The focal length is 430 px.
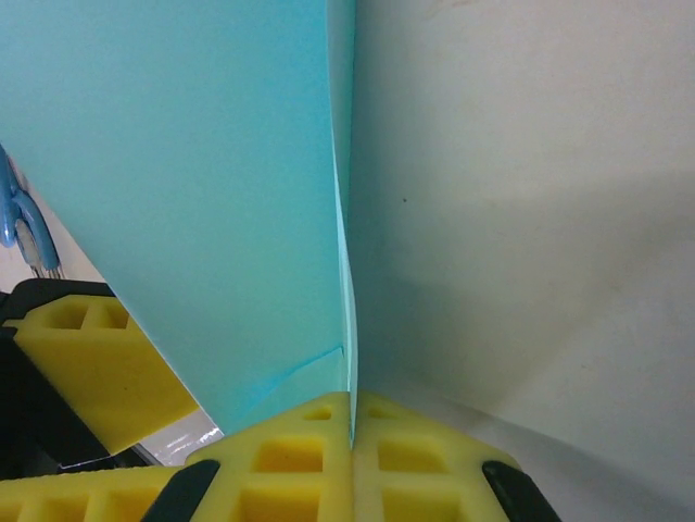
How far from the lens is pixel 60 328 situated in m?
0.115

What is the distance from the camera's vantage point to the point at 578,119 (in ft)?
0.207

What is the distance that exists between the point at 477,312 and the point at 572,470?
3.5cm

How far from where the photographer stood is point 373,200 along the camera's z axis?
3.69 inches

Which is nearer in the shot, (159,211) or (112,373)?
(159,211)

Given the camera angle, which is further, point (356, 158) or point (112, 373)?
point (112, 373)

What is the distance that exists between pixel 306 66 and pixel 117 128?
0.140 ft

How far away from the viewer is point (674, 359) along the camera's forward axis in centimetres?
6.5

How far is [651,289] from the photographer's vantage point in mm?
64

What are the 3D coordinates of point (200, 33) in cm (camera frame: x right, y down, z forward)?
(-2.9, -4.6, 8.5)

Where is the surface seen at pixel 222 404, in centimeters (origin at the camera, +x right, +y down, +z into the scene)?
(-3.5, 4.1, 12.1)

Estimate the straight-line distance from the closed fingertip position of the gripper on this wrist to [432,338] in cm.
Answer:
2.4

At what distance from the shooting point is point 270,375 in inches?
4.59

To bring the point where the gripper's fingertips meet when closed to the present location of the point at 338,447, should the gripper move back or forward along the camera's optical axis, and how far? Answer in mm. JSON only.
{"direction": "back", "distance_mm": 26}

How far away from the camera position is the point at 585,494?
8.2 centimetres

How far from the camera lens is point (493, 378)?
0.087m

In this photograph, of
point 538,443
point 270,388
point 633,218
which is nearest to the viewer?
point 633,218

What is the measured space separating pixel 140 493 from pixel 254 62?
80 millimetres

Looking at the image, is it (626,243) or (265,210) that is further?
(265,210)

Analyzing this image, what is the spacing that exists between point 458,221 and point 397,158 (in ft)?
0.058

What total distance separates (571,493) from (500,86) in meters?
0.078

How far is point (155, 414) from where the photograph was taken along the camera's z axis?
13.4 centimetres

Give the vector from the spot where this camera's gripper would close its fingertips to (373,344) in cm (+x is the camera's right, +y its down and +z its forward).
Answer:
(0.6, -1.3, 1.4)

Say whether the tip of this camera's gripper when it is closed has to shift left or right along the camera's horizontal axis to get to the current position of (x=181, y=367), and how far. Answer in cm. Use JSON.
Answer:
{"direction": "left", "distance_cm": 4.5}

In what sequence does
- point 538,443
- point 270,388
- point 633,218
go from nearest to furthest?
1. point 633,218
2. point 538,443
3. point 270,388

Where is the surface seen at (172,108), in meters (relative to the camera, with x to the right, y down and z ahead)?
(-0.037, -0.032, 0.090)
